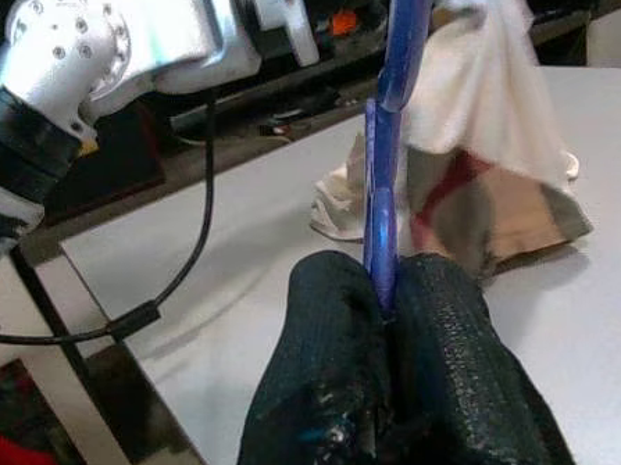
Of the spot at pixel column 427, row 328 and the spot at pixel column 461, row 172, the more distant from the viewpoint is the spot at pixel column 461, row 172.
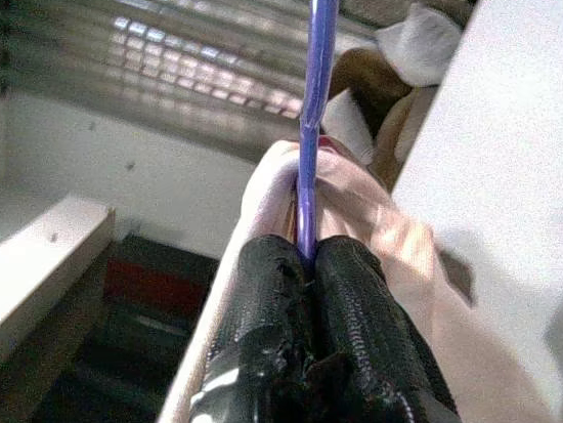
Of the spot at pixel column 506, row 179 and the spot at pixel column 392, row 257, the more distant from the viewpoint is the spot at pixel column 506, row 179.
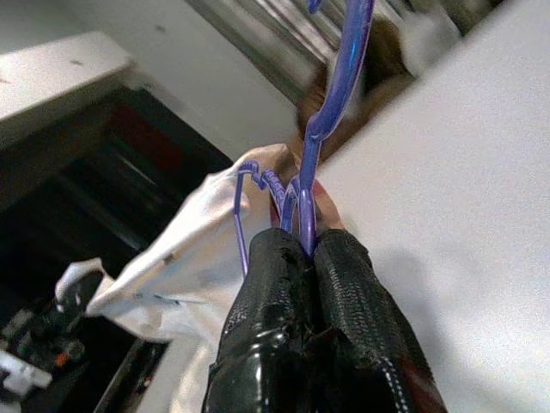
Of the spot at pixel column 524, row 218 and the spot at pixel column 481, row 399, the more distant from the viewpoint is the spot at pixel column 524, row 218.
